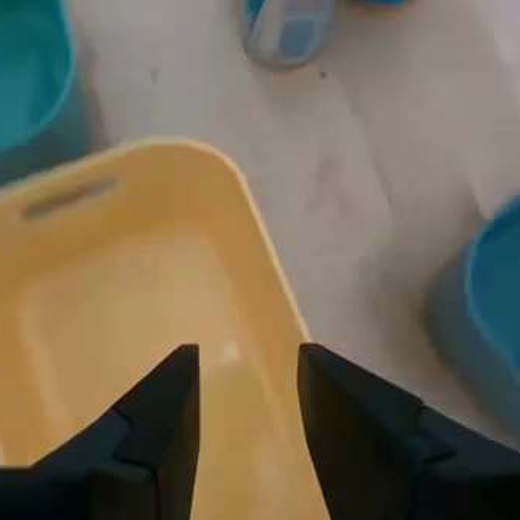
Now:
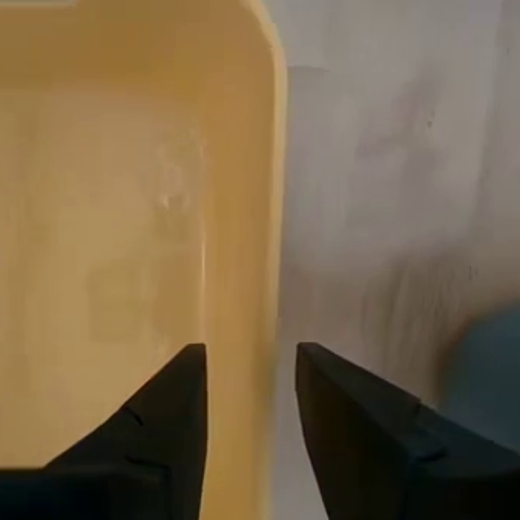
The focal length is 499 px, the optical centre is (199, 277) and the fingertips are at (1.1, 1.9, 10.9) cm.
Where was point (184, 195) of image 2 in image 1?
[209, 278]
